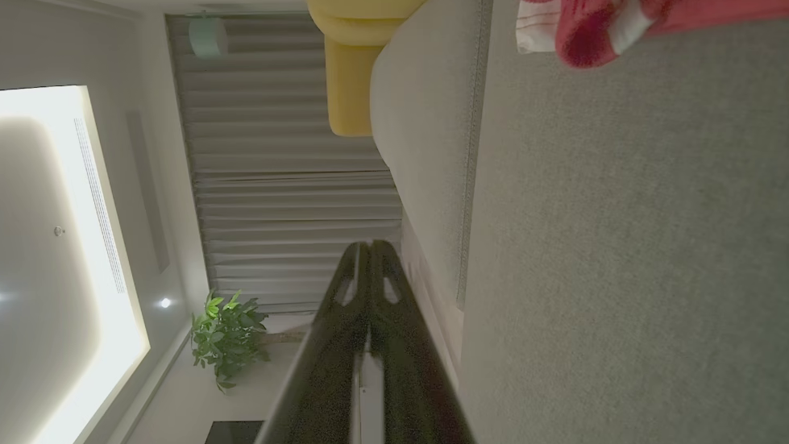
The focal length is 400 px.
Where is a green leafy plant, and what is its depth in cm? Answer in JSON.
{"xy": [226, 328], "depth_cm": 342.3}
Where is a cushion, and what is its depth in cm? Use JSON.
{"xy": [431, 64], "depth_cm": 66.9}
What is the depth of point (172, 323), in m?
4.020
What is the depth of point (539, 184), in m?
0.244
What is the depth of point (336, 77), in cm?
272.7
